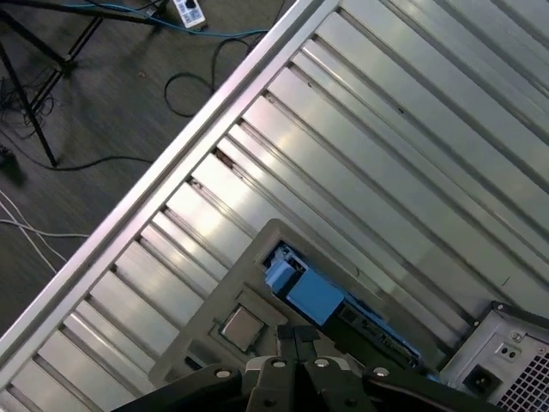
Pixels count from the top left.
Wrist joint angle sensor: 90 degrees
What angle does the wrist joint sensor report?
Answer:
The wrist joint sensor reports 90 degrees.
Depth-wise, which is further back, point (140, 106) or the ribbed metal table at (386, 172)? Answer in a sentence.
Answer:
Point (140, 106) is further.
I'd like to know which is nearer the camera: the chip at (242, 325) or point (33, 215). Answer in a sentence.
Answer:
Pretty sure it's the chip at (242, 325).
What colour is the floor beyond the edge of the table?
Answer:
The floor is dark grey.
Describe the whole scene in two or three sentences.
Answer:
A camera looks down on a silvery metal table with long parallel grooves, where a grey plate holds several parts and a metal box with a perforated panel sits nearby. The dark tips of a gripper reach in from the bottom edge. Beyond the table, loose cables lie on a dark floor.
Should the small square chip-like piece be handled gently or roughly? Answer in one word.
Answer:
Gently
